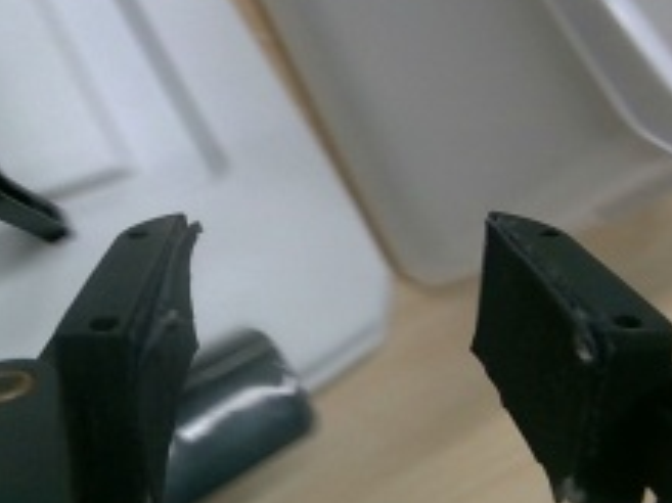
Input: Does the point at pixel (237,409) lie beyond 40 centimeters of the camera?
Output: no
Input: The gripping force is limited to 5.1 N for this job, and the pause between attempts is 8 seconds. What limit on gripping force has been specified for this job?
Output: The gripping force is limited to 5.1 N.
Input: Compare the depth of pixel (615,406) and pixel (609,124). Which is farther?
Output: pixel (609,124)
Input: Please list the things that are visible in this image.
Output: The image shows two black gripper fingers, a white plastic item with raised ridges, a grey tray-like item, a dark glossy rounded object, a small black part at the left edge and a light wooden surface.
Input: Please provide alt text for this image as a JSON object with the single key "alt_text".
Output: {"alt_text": "Blurry close-up between two black gripper fingers, showing pale plastic items and a dark shiny object on a light wooden surface."}
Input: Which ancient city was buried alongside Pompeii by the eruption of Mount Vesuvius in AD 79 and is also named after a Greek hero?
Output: Herculaneum
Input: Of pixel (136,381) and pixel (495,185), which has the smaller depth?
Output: pixel (136,381)
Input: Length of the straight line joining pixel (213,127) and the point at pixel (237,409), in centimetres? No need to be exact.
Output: 11 centimeters
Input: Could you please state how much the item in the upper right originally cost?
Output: The original cost of that item cannot be determined from the photograph.
